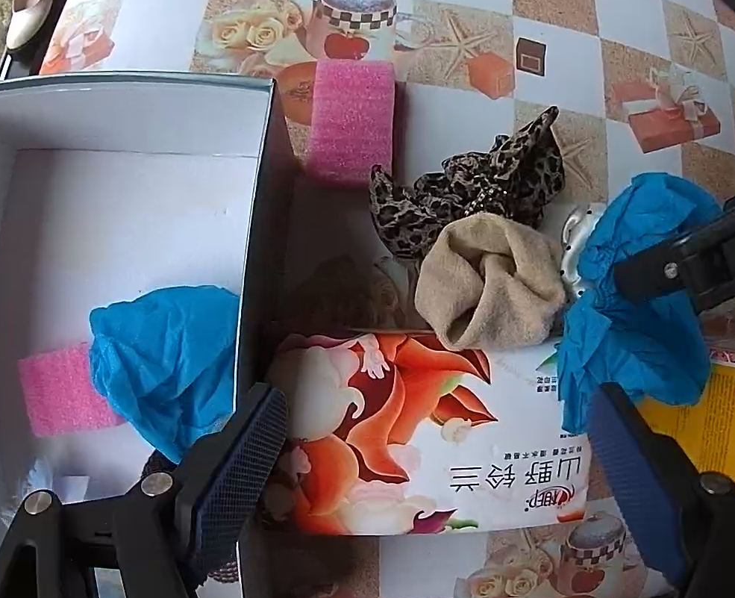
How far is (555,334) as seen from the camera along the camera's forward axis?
191 mm

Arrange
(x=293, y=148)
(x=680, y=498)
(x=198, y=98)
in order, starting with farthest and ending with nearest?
(x=293, y=148) > (x=198, y=98) > (x=680, y=498)

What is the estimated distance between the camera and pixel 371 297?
246 mm

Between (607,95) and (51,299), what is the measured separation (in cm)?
37.7

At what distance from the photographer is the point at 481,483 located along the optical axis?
18.3 cm

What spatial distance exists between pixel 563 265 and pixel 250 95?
0.16m

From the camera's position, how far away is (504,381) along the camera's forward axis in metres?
0.18

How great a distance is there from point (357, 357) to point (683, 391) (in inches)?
5.35

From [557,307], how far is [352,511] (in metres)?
0.12

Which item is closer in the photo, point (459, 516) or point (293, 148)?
point (459, 516)

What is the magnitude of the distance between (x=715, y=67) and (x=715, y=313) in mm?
203

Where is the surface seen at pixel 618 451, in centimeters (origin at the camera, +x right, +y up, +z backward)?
(5.4, -3.5, -8.6)

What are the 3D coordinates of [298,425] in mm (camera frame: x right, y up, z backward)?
(-29, -51, -180)

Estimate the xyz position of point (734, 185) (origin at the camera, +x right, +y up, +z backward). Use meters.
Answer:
(0.276, 0.084, -0.257)

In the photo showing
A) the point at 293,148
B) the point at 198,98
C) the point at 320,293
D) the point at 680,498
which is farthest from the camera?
the point at 320,293

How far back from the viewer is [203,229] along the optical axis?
0.24m

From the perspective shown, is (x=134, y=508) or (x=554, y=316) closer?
(x=134, y=508)

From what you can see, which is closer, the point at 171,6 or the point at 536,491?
the point at 536,491

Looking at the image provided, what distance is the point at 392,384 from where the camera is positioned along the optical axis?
183 mm

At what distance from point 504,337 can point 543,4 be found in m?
0.23

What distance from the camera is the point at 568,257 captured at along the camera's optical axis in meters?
0.20

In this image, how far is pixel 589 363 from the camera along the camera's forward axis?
0.521 feet

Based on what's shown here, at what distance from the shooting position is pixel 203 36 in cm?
23.8
